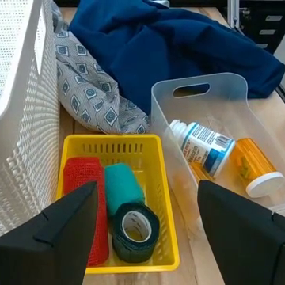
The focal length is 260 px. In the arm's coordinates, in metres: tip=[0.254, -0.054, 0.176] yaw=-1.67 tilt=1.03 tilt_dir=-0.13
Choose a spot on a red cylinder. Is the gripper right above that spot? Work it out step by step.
Red cylinder: at (83, 171)
Spot straight below the gripper: (130, 272)
Error right in the picture ≈ -0.048 m
Error up in the picture ≈ 0.092 m
Picture right, in the arm's axes = (cos(yaw), sin(yaw)) = (cos(-1.67), sin(-1.67)) = (-0.099, -0.995)
Picture up, in the arm's axes = (-sin(yaw), cos(yaw)) = (0.995, -0.099)
Move = error right × picture right + error up × picture up = -0.048 × (-0.099, -0.995) + 0.092 × (0.995, -0.099) = (0.096, 0.039) m
New position = tip + move = (0.254, -0.054) + (0.096, 0.039) = (0.350, -0.015) m
Length of the move = √(0.096² + 0.039²) = 0.104 m
Lined up (within 0.02 m)? 0.104 ≥ 0.02, so no
